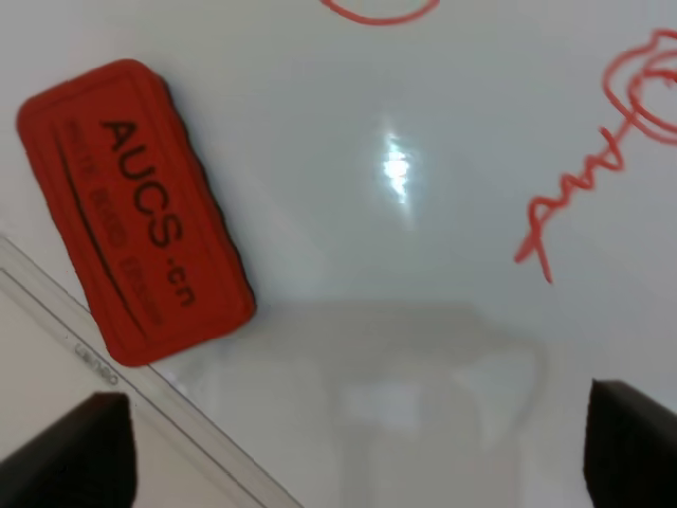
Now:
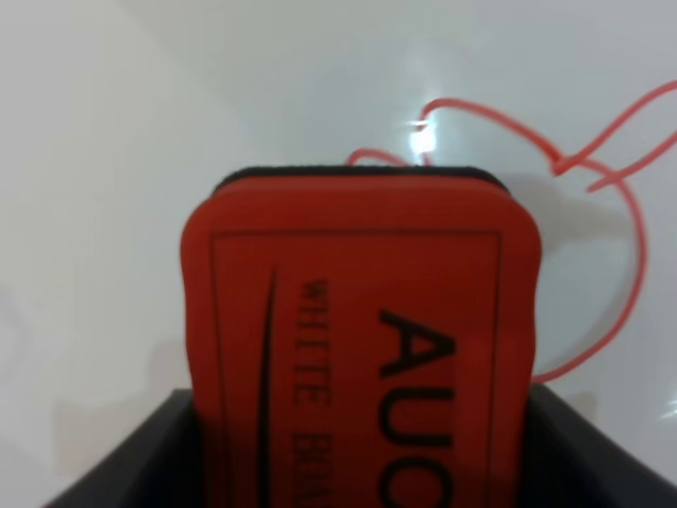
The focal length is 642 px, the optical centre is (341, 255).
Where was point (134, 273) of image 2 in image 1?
out of view
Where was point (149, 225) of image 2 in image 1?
out of view
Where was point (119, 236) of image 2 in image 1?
out of view
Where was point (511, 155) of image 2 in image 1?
out of view
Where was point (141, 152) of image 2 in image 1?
out of view
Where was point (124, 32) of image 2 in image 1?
out of view
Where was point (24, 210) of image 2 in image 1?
out of view
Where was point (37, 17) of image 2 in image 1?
out of view
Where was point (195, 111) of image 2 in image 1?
out of view
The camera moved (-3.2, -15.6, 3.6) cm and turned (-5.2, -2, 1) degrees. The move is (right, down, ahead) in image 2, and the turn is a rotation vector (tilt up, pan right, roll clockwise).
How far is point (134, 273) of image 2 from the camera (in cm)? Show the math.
In image 1: out of view, so can't triangulate
Estimated depth ≈ 21.4 cm
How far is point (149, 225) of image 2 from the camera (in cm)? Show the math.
In image 1: out of view, so can't triangulate
Estimated depth ≈ 21.2 cm
